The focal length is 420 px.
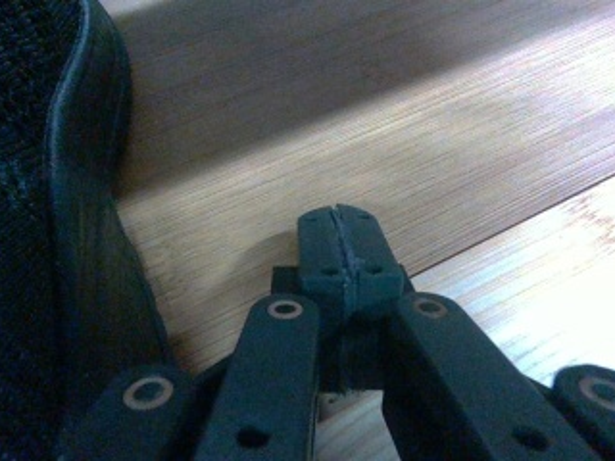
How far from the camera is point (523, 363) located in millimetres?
104

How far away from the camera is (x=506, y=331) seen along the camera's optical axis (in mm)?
108

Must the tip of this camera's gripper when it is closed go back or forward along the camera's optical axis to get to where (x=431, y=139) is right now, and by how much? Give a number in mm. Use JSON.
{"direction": "forward", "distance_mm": 22}

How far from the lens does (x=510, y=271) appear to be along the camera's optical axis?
0.11m

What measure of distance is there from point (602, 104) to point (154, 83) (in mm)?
155

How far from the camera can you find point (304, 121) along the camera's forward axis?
0.14 meters

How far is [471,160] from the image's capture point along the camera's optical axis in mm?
131

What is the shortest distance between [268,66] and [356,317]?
4.40 inches

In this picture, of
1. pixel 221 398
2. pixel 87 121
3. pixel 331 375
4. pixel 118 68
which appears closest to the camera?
pixel 221 398

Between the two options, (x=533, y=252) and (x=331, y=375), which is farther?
(x=533, y=252)

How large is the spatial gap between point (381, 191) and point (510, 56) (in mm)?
76

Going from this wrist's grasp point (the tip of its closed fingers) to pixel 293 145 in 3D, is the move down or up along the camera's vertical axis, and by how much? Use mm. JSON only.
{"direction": "up", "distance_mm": 35}

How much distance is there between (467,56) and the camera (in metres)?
0.15

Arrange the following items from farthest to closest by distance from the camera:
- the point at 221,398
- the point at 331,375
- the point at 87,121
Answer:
the point at 87,121, the point at 331,375, the point at 221,398

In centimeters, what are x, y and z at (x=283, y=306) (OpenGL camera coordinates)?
(-0.4, -1.3, -7.2)

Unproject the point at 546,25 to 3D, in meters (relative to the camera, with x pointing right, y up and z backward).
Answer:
(0.090, 0.077, -0.159)

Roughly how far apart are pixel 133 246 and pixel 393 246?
7.4 centimetres

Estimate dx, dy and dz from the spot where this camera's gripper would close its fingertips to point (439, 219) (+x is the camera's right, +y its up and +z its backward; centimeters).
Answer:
(3.2, 1.1, -0.8)

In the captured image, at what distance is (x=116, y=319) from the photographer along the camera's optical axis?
81mm

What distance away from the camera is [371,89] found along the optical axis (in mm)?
147

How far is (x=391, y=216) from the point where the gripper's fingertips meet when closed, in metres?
0.02

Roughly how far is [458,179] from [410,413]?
0.08 metres

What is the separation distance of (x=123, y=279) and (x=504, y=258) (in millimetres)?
98

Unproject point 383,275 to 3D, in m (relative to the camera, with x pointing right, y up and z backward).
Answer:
(0.013, -0.008, -0.075)

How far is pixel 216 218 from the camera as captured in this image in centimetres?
12.4

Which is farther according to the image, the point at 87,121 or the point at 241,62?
the point at 241,62

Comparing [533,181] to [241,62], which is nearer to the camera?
[533,181]
